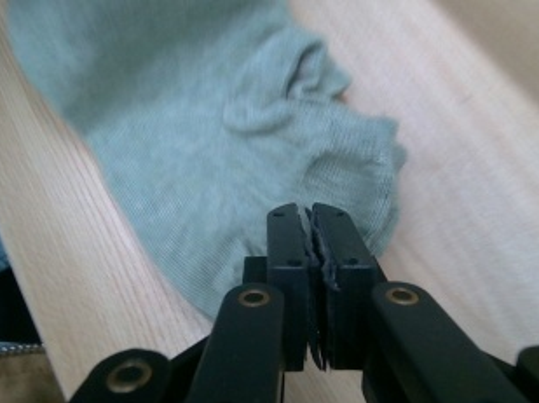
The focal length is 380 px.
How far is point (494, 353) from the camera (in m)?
0.104
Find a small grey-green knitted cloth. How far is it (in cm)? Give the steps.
Pixel: (194, 86)
Endpoints: (108, 185), (319, 40)
Size in pixels = √((319 − 108)² + (185 − 40)²) = 256 px
True size ≈ 8.4 cm
Distance = focal length × true size ÷ size in pixels = 380 × 8.4 ÷ 256 = 12.5 cm
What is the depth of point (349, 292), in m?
0.065
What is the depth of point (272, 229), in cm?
8.0
